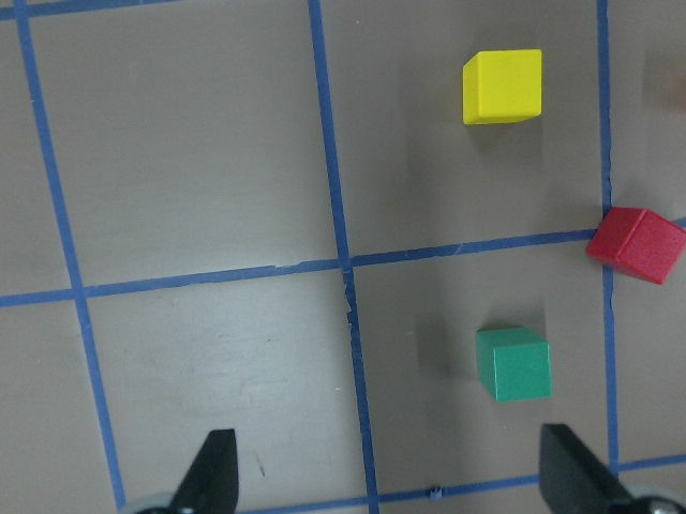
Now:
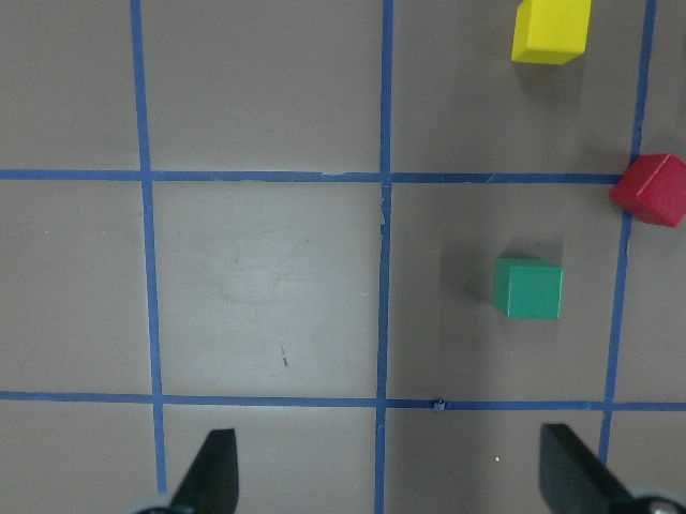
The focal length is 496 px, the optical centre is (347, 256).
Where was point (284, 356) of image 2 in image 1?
[260, 465]
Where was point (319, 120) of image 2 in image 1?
[265, 210]
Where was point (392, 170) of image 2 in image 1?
[352, 254]
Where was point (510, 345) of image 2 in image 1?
[502, 420]
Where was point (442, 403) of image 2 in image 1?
[438, 490]
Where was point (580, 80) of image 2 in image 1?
[540, 135]
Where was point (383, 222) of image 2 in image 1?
[349, 309]
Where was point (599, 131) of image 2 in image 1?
[567, 185]
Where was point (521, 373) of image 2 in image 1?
[517, 448]
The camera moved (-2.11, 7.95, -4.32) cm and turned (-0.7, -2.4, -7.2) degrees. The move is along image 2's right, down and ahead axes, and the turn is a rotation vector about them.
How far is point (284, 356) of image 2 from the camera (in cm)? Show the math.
Match in image 1: (260, 465)
Lens distortion: small
Corrected for the turn = (260, 465) rotated by (0.7, 2.4, 7.2) degrees = (257, 445)
Shift in y = 445 - 356 = 89 px
Pixels from centre = 445 - 256 = 189 px
Depth = (focal length * move down - pixels from centre * move ahead) / shift = (496 * 7.95 - 189 * (-4.32)) / 89 = (3943.2 - (-816.48)) / 89 = 4759.68 / 89 = 53.5 cm
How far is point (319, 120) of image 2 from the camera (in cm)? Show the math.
Match in image 1: (265, 210)
Lens distortion: small
Corrected for the turn = (265, 210) rotated by (0.7, 2.4, 7.2) degrees = (293, 196)
Shift in y = 196 - 120 = 76 px
Pixels from centre = 196 - 256 = -60 px
Depth = (focal length * move down - pixels from centre * move ahead) / shift = (496 * 7.95 - (-60) * (-4.32)) / 76 = (3943.2 - 259.2) / 76 = 3684 / 76 = 48.5 cm
